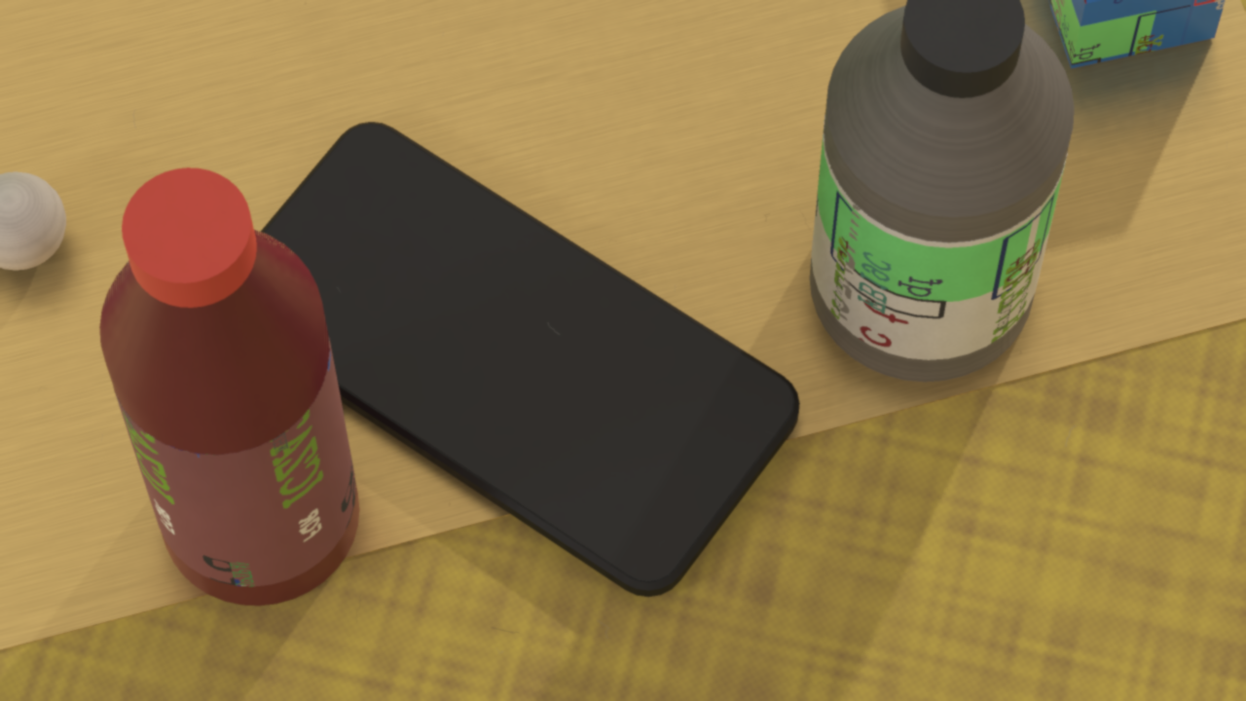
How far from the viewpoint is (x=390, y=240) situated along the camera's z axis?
101.0 cm

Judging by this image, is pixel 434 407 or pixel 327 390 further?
pixel 434 407

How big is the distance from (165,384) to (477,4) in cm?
23.6

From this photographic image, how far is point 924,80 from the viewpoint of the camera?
34.84 inches

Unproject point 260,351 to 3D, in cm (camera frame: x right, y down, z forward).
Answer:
(-8.7, 0.0, 85.2)

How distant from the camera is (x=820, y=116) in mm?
1036

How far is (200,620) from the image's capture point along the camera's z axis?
972 millimetres

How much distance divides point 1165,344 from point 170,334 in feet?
1.007

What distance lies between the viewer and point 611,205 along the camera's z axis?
3.360 ft

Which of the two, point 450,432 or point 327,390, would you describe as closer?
point 327,390

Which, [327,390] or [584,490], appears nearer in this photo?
[327,390]

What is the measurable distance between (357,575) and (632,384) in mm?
93

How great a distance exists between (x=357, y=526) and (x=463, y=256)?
8.4 cm

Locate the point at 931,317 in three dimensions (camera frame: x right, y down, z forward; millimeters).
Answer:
(83, -9, 962)

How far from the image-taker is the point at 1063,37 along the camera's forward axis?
3.419 ft

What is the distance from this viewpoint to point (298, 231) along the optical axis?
1.012 metres

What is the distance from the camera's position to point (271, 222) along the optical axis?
101.3cm
